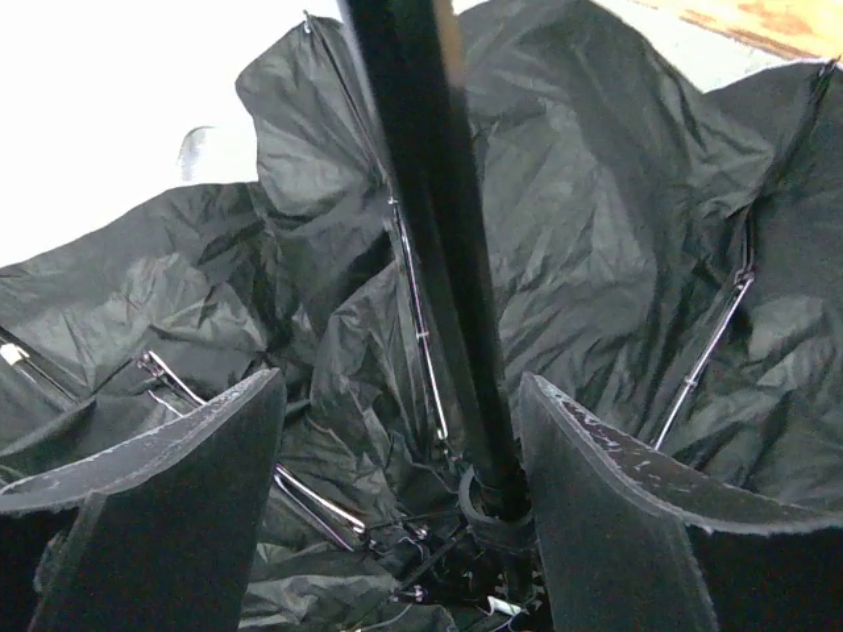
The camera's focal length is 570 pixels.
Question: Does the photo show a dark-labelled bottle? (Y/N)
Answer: N

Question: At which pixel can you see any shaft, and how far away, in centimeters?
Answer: x=434, y=198, 7 centimeters

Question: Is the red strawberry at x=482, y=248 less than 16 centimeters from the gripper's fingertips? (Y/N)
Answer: Can't see any red strawberry

